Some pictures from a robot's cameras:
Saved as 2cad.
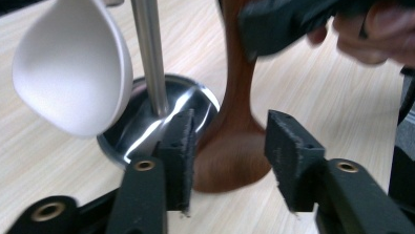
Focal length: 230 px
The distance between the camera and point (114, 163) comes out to 23.9cm.
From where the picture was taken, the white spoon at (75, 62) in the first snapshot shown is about 14.7cm away.
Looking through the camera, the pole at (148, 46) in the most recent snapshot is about 18.8cm away.
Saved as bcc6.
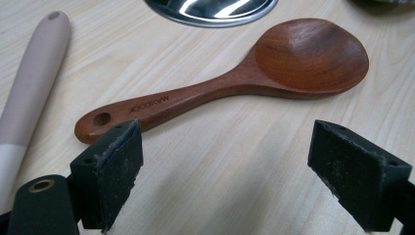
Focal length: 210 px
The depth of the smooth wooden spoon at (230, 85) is 14.3cm.
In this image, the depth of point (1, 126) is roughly 12.2cm.
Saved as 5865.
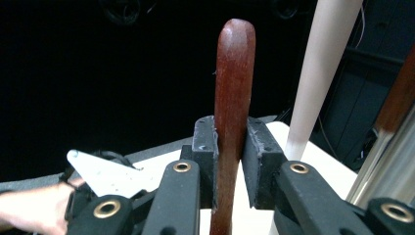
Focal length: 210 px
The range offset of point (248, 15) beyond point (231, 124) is 104.6cm.
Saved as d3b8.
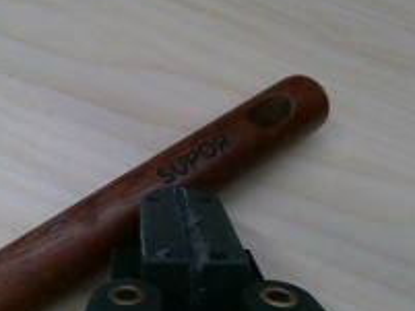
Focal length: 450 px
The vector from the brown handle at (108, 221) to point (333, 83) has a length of 10.1cm.
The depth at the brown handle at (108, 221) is 9.0cm.
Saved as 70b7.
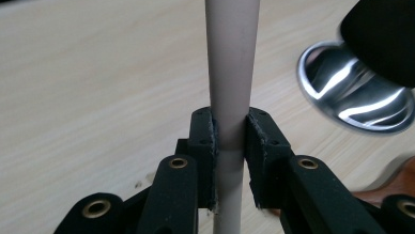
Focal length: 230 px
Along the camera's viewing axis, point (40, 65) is 25.8cm out.
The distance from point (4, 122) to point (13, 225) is 9.9cm.
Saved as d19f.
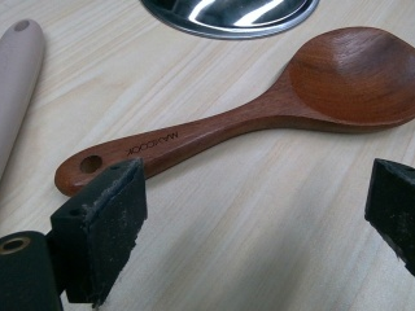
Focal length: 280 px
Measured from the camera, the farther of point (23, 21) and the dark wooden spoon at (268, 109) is point (23, 21).
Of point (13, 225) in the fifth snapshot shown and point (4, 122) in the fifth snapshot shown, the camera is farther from point (4, 122) in the fifth snapshot shown.
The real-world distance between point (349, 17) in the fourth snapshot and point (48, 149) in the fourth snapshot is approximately 12.2cm.
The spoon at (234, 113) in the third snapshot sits 8.4cm from the camera.
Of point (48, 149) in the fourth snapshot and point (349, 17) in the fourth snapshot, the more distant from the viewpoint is point (349, 17) in the fourth snapshot.
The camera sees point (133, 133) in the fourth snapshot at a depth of 13.8cm.
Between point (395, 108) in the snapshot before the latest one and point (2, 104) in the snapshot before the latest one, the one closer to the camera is point (2, 104) in the snapshot before the latest one.
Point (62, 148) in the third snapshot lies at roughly 105.2cm from the camera.
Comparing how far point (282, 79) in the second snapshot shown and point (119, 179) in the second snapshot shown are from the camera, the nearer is point (119, 179) in the second snapshot shown.
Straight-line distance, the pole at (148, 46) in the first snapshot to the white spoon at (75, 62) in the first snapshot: 6.0cm.
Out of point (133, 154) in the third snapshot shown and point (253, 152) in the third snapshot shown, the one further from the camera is point (133, 154) in the third snapshot shown.
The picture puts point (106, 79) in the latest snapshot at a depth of 17.7cm.
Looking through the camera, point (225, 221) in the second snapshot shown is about 11.4cm away.
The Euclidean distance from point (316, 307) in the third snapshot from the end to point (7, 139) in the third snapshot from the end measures 10.3cm.
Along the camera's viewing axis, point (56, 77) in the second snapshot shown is 15.2cm out.
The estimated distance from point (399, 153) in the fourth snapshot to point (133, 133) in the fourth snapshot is 8.1cm.
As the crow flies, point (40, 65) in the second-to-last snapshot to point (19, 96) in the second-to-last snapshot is 4.3cm.
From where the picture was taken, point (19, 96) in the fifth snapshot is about 23.6cm away.
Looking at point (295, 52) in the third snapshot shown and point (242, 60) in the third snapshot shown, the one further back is point (295, 52) in the third snapshot shown.
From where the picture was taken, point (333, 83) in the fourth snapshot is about 16.1cm away.
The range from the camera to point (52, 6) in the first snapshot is 12.9cm.
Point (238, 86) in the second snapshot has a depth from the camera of 14.5cm.
